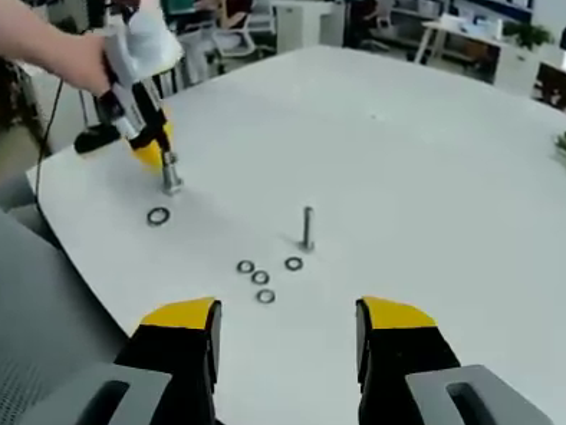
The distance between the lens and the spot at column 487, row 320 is 25.2 cm.
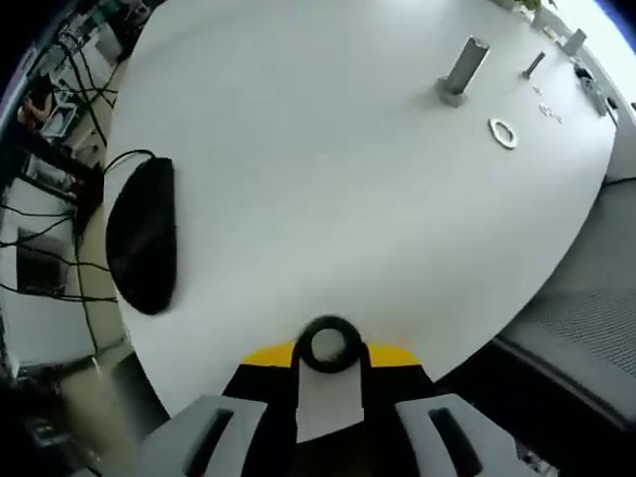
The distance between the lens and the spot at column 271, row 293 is 13.0 cm.
